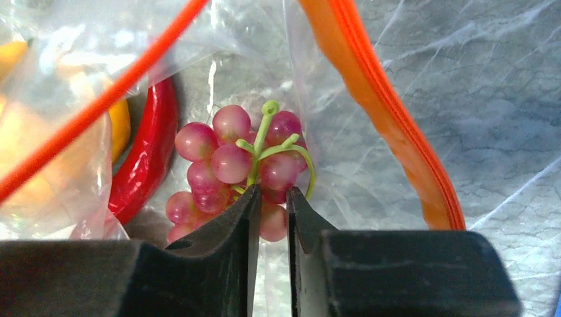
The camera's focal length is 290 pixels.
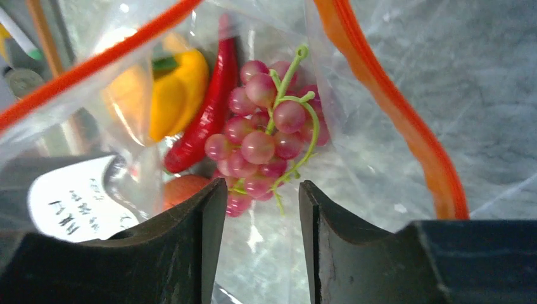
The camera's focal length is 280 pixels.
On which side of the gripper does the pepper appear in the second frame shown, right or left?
left
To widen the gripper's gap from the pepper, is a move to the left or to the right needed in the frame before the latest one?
right
